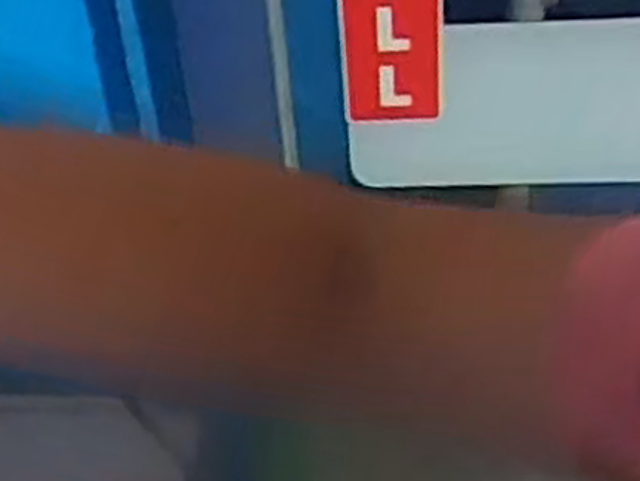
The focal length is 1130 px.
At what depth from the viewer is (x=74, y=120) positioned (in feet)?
2.114

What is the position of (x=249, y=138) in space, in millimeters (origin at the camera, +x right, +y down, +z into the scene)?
(-41, -58, 647)

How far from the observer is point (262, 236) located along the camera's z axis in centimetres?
36.4

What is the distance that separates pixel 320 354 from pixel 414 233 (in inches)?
1.97

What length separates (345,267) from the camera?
367mm

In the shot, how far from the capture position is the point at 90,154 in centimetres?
34.7

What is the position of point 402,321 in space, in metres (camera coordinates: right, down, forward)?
(0.027, 0.026, 0.365)

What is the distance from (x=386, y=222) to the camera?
369 mm

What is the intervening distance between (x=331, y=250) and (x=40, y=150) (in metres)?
0.097

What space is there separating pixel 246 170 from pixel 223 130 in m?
0.280

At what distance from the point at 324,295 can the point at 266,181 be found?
4.1cm

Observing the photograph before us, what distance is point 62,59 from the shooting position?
625 millimetres

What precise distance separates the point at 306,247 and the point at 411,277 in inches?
1.39

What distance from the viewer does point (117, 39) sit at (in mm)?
603

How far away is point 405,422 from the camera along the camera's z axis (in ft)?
1.237

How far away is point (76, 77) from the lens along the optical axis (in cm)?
63.1

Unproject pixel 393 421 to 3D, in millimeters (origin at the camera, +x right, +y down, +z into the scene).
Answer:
(25, 60, 376)

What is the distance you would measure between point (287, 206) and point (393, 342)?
0.184 ft
